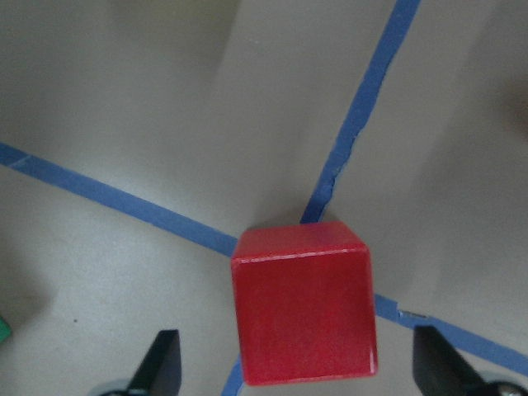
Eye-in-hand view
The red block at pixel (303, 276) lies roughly 4.1 centimetres from the fingertips.
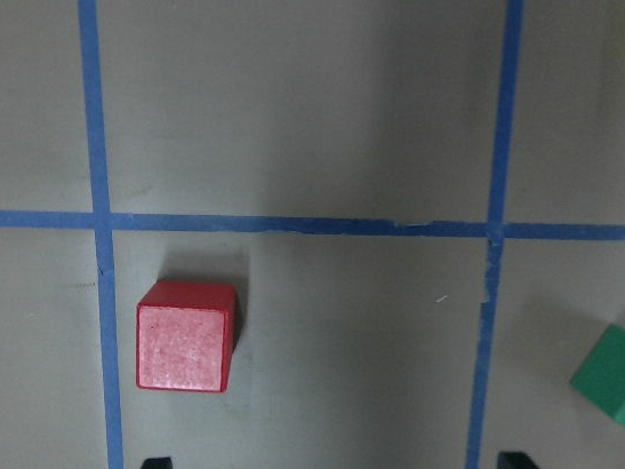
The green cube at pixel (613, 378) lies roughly 24.2 centimetres from the fingertips.
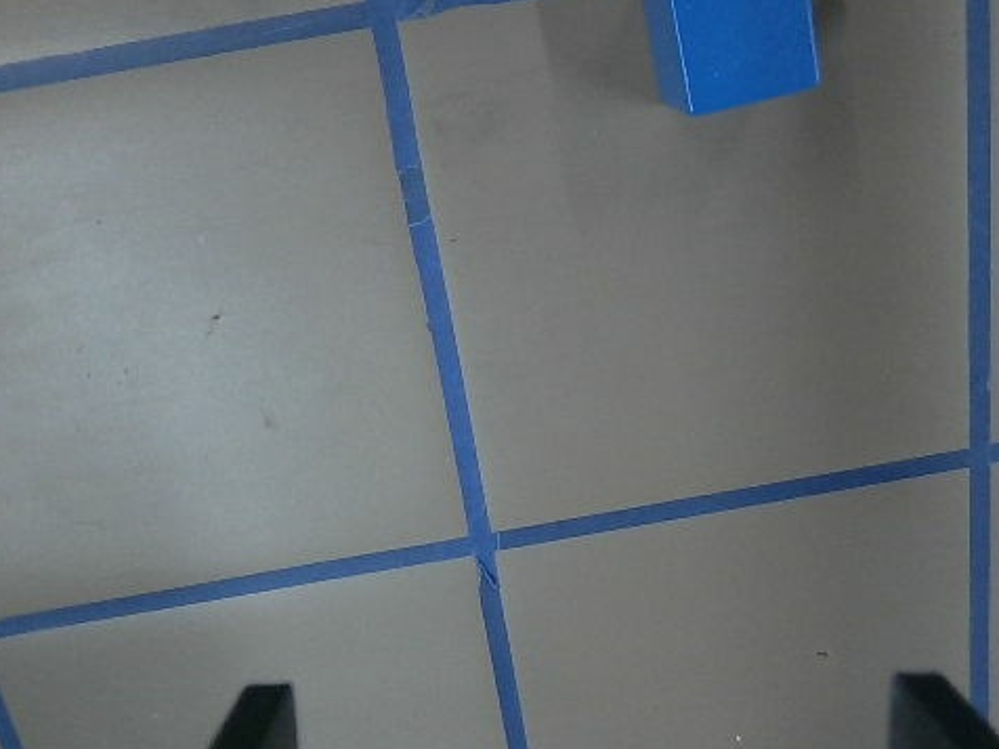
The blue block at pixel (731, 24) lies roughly 26.2 centimetres from the fingertips.
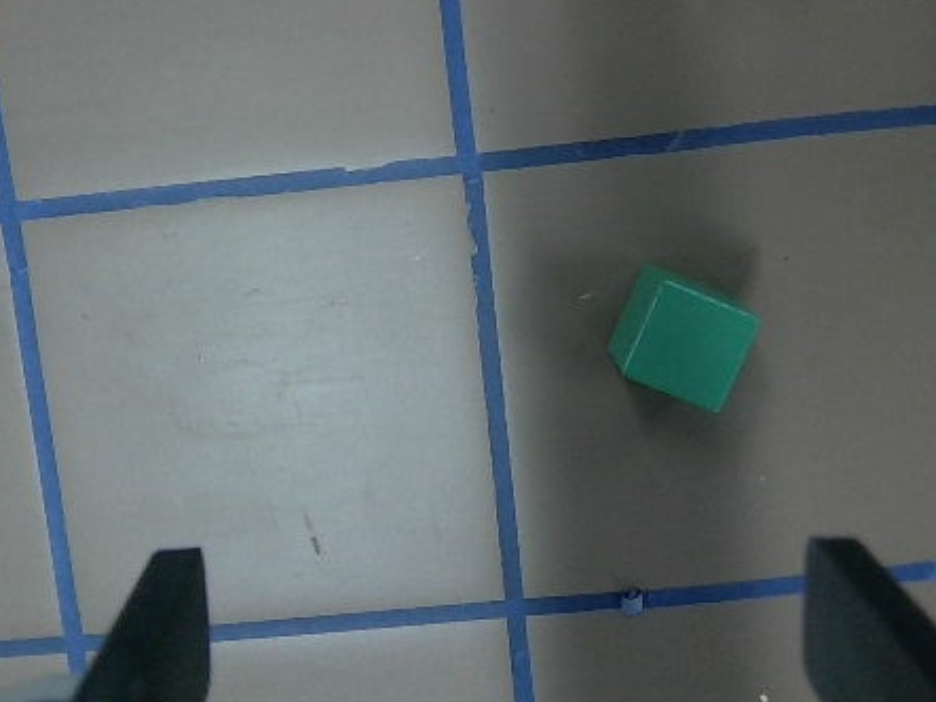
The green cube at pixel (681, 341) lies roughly 30.9 centimetres from the fingertips.
